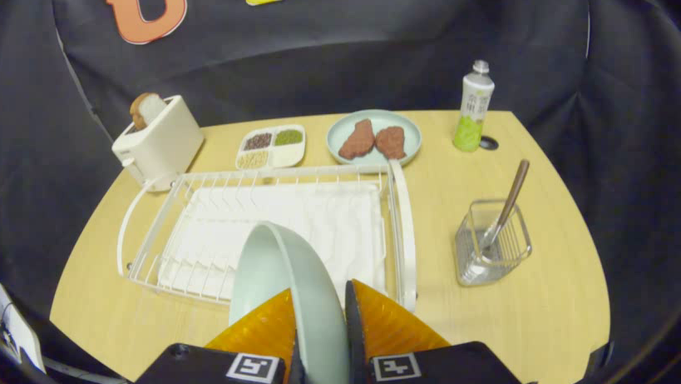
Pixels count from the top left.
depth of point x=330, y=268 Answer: Approximately 36.2 centimeters.
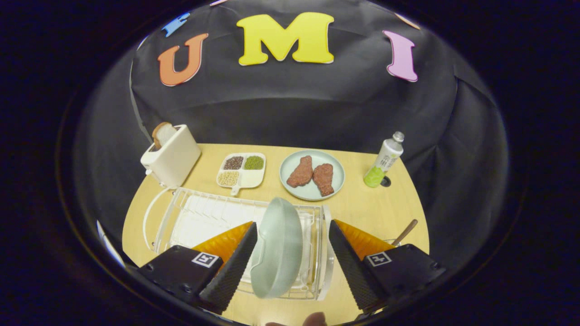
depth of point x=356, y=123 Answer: Approximately 57.3 centimeters.
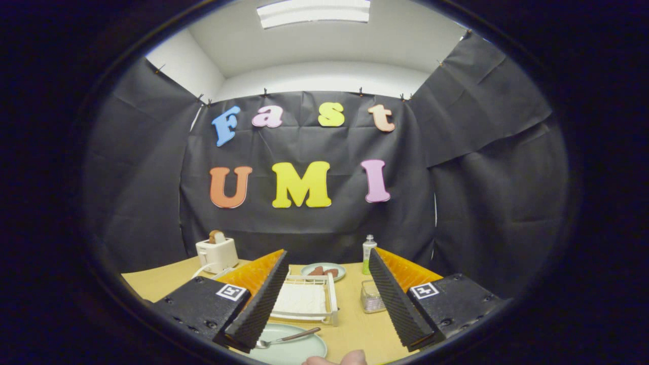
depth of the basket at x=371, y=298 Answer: Approximately 31.6 centimeters.
